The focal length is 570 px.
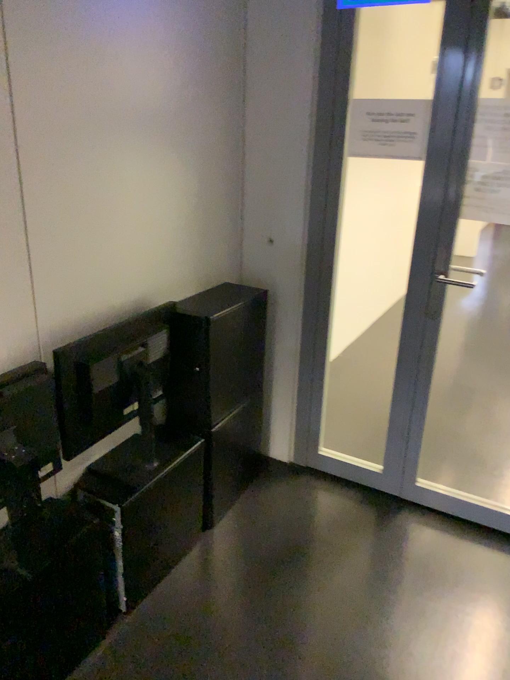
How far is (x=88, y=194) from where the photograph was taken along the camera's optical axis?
1.66 meters

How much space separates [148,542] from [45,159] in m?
1.28

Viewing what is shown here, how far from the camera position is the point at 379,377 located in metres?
3.80

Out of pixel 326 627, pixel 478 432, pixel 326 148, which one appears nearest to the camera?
pixel 326 627

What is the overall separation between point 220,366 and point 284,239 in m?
0.61

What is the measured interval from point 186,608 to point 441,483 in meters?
1.28

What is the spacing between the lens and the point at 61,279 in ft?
5.38

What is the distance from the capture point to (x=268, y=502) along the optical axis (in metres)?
2.51

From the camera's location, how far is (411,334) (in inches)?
90.4

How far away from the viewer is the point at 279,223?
7.89ft

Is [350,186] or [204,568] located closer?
[204,568]

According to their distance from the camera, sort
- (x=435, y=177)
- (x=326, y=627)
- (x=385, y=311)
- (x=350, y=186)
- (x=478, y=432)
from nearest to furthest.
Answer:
1. (x=326, y=627)
2. (x=435, y=177)
3. (x=478, y=432)
4. (x=350, y=186)
5. (x=385, y=311)

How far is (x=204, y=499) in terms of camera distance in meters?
2.20

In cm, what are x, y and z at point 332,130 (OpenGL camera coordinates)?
(31, 80, -222)

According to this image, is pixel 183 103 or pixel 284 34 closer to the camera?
pixel 183 103

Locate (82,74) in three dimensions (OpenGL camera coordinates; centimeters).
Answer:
(-47, 71, -155)

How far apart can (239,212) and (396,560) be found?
156 centimetres

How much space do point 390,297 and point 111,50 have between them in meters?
3.71

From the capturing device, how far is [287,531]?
2.33 metres

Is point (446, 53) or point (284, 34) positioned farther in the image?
point (284, 34)

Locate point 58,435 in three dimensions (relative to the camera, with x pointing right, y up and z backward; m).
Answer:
(-0.56, -0.30, -1.62)

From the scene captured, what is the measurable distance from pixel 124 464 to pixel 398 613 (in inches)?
42.2

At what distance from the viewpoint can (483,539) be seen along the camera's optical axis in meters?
2.34
